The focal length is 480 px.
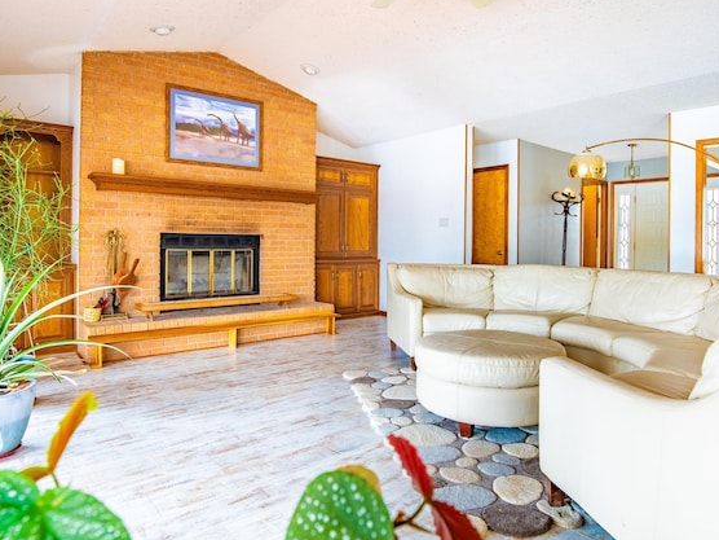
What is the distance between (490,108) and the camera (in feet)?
17.1

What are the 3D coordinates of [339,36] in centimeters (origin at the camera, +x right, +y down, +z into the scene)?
(-18, -213, 444)

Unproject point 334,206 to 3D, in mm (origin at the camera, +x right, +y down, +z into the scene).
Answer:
(-334, -845, 6459)

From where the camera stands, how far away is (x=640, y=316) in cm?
354

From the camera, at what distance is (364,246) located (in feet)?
22.3

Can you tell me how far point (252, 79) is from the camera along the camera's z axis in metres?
5.47

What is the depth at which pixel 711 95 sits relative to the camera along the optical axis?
4216 mm

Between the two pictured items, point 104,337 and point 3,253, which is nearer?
point 3,253

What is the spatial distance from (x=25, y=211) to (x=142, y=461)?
1.51m

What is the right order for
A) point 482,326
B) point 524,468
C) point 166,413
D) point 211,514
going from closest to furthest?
point 211,514 < point 524,468 < point 166,413 < point 482,326

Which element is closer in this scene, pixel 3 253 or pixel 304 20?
pixel 3 253

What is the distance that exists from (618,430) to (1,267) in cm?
266

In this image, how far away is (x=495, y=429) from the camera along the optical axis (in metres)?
2.81

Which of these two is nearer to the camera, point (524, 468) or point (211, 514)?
point (211, 514)

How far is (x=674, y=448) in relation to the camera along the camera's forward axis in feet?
4.27

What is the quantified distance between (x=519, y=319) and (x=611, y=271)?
0.91 m

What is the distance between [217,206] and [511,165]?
374 centimetres

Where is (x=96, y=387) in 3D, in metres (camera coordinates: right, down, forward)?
(-1.93, 0.86, 3.58)

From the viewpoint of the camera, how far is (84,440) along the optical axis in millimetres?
2621

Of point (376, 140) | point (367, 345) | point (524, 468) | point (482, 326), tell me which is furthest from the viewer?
point (376, 140)

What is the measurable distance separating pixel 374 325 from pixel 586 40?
12.6ft

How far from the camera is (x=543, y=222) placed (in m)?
6.64

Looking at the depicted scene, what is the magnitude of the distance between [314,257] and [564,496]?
178 inches
